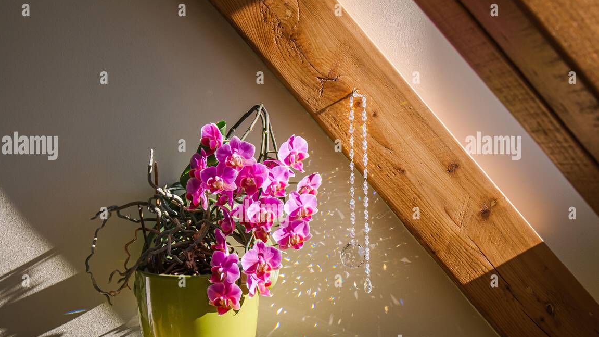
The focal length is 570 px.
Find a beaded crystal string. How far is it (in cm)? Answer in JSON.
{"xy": [353, 246], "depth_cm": 75.2}
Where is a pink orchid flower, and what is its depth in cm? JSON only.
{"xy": [260, 267], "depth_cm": 62.6}
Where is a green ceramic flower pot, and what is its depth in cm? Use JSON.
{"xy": [193, 329], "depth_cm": 64.8}
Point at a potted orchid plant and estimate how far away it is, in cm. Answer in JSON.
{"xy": [213, 247], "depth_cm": 65.6}
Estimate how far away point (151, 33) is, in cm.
80.7
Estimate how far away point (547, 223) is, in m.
0.817
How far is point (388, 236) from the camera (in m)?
0.834
